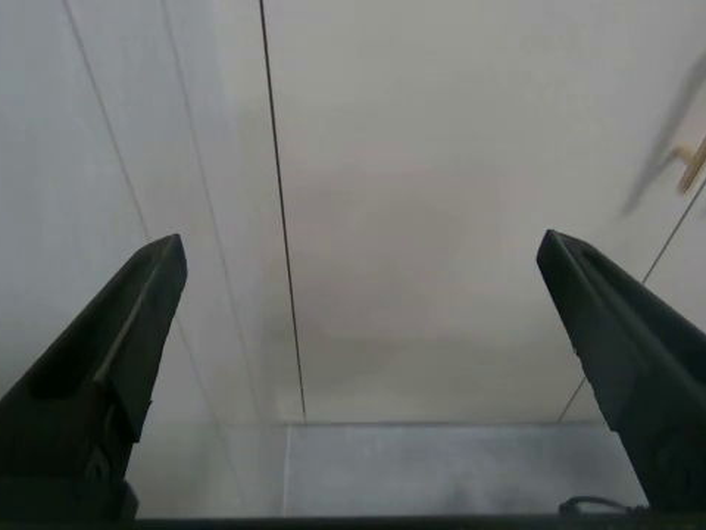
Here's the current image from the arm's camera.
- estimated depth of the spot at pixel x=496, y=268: 584 mm
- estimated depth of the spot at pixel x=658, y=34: 404 mm
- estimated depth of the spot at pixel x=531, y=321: 655 mm
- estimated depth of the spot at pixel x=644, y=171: 498 mm
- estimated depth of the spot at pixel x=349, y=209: 513 mm
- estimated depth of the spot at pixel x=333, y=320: 636 mm
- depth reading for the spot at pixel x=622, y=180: 505 mm
